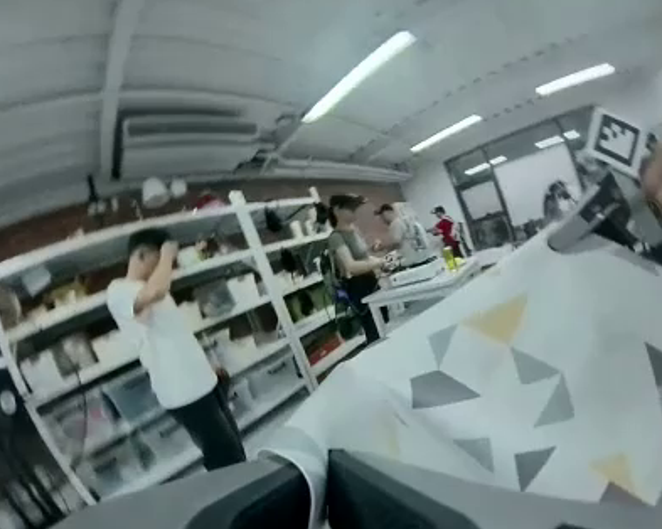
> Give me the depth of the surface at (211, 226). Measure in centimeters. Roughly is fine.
Estimated at 233 cm.
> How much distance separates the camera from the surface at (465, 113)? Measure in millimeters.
3895 mm, roughly.
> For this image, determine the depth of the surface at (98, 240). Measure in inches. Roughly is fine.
55 in, roughly.
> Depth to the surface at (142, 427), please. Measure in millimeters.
It's 1224 mm away.
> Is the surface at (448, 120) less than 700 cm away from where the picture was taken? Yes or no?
yes
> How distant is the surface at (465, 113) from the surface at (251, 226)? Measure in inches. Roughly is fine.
Best guess: 158 in.
